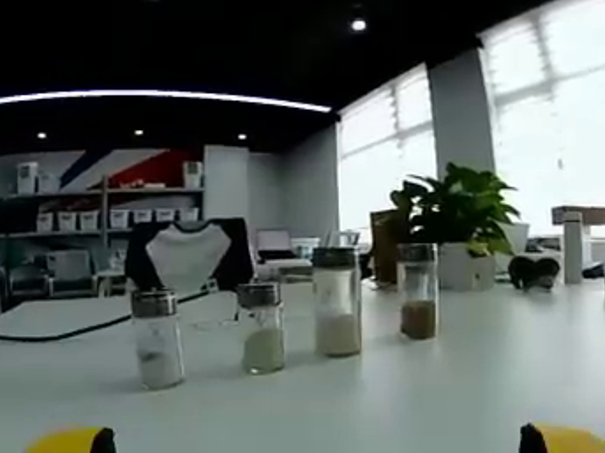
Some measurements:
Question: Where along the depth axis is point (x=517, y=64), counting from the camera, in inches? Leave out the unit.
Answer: 92.7

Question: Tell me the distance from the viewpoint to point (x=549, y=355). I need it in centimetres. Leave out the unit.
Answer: 32.3

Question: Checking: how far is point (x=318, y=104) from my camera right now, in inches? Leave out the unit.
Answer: 171.1

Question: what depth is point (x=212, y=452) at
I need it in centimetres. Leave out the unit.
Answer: 19.1

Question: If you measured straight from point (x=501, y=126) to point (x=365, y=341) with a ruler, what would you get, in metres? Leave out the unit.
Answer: 2.723

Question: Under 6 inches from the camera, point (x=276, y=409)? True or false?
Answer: false

